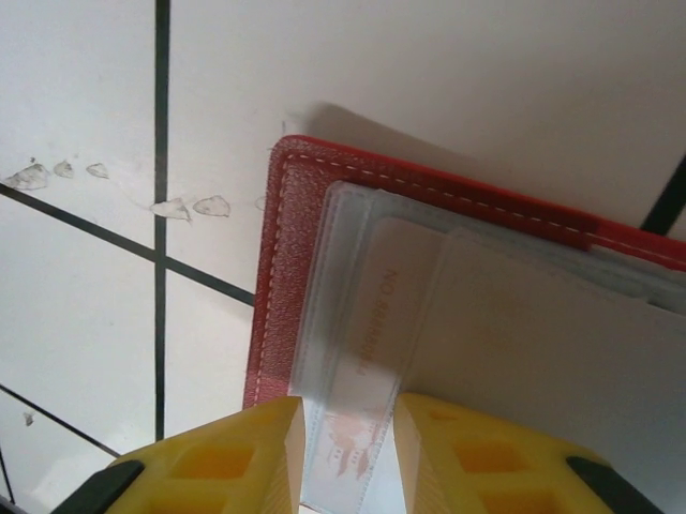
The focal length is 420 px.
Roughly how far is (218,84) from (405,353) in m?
0.07

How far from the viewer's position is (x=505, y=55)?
0.219ft

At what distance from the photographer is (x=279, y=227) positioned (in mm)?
88

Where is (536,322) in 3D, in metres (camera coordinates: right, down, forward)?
(0.034, 0.011, 0.074)

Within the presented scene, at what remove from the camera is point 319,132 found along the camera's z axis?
0.273 feet

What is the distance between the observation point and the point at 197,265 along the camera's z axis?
4.31 inches

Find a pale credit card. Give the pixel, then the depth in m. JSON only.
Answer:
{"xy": [364, 321], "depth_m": 0.086}

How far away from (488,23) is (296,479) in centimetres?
8.8

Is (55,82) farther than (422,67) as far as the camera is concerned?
Yes

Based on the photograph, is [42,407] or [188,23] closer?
[188,23]

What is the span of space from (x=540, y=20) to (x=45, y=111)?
0.381 ft

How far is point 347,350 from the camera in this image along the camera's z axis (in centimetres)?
9.0

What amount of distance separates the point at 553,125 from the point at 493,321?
1.37 inches

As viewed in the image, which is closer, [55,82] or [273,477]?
[273,477]

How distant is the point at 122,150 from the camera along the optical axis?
104 mm

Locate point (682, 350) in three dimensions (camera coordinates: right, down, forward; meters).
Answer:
(0.056, 0.015, 0.069)

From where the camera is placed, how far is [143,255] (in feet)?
0.38

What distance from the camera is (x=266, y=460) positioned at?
0.210ft
